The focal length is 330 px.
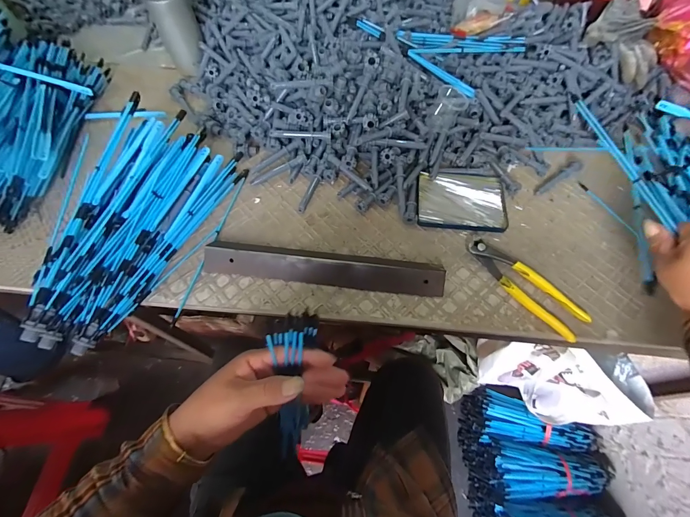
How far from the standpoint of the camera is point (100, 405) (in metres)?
1.06

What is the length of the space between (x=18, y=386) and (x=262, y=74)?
1295 millimetres

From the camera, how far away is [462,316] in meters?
0.42

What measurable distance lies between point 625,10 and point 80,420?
5.246 ft

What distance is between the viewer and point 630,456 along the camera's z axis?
2.633 feet

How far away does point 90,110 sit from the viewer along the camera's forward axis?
0.58m

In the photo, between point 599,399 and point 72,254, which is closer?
point 72,254

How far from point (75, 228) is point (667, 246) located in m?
0.65

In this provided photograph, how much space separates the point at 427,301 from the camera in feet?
1.42

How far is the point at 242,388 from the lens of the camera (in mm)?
282

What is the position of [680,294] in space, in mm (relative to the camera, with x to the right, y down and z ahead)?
(324, 34, 322)

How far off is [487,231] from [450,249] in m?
0.06

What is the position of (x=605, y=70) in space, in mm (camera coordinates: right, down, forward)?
(445, -322, 570)

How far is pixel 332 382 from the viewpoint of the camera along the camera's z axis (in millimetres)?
320

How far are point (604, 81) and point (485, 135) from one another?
23.0cm

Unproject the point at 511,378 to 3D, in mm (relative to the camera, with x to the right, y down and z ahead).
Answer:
(410, 293, 818)

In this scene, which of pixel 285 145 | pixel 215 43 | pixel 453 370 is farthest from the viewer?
pixel 453 370

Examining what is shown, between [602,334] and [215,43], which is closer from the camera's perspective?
[602,334]

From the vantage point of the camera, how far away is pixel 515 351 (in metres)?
0.79

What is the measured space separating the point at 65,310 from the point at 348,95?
0.47 metres

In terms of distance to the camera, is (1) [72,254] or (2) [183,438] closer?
(2) [183,438]

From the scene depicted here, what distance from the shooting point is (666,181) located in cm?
45.5

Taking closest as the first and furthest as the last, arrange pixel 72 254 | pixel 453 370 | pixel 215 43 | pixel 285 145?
pixel 72 254 → pixel 285 145 → pixel 215 43 → pixel 453 370
